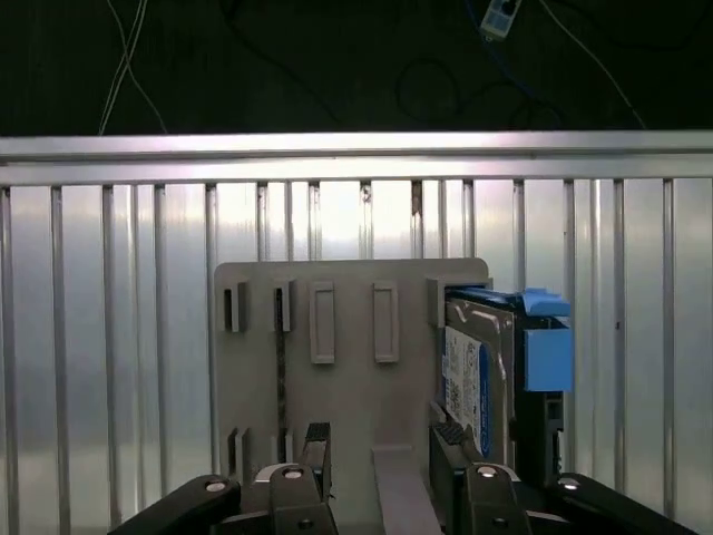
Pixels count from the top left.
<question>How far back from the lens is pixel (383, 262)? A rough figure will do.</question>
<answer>34 cm</answer>
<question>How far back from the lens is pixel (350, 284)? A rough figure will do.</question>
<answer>33 cm</answer>
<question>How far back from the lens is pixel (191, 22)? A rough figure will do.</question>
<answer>117 cm</answer>
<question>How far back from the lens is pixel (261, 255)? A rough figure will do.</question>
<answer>35 cm</answer>
